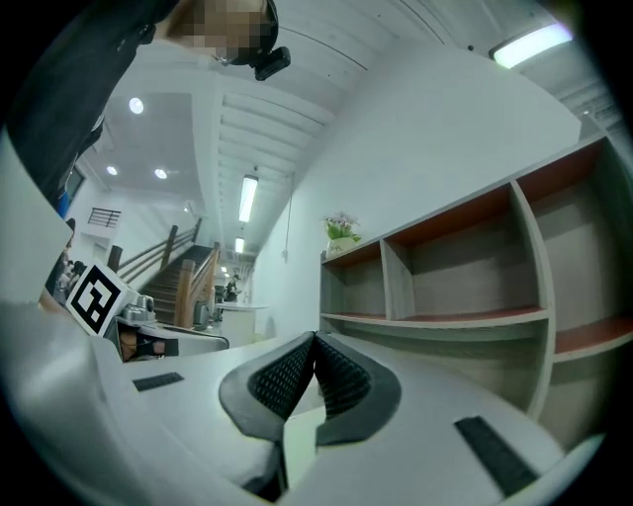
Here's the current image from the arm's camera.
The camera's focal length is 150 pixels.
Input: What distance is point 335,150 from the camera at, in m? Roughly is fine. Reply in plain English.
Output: The range from the camera to point 335,150 is 1.0 m.
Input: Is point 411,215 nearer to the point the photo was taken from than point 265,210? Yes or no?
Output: yes
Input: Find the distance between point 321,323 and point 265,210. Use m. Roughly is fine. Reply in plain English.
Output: The 3D distance between point 321,323 and point 265,210 comes to 3.0 m.
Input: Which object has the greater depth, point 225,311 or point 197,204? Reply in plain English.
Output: As for point 225,311 and point 197,204, the farther away is point 197,204.
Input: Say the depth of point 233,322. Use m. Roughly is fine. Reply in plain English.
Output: The estimated depth of point 233,322 from the camera is 1.3 m.
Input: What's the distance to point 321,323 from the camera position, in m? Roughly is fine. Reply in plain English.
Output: Along the camera's viewing axis, point 321,323 is 0.6 m out.
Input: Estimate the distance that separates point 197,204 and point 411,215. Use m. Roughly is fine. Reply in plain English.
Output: Between point 197,204 and point 411,215, the distance is 3.9 m.
